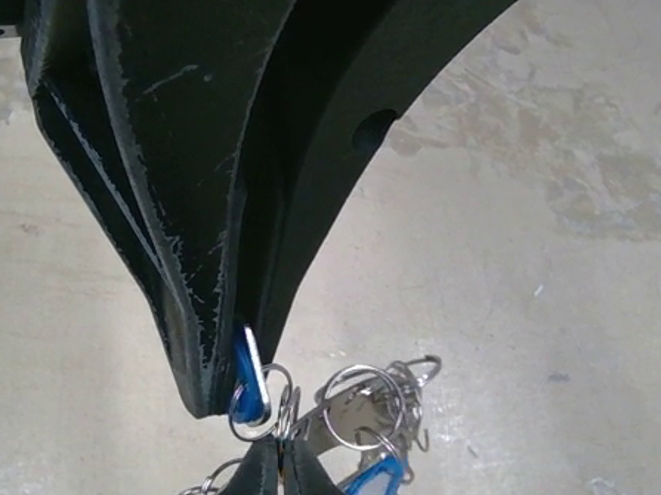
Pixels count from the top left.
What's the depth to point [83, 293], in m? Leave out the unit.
0.344
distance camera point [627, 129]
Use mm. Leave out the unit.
447
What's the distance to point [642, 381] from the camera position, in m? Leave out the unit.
0.329
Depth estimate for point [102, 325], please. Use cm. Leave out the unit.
33.1
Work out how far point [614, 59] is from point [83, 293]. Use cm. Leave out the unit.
41.1
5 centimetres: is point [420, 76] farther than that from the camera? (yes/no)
Yes.
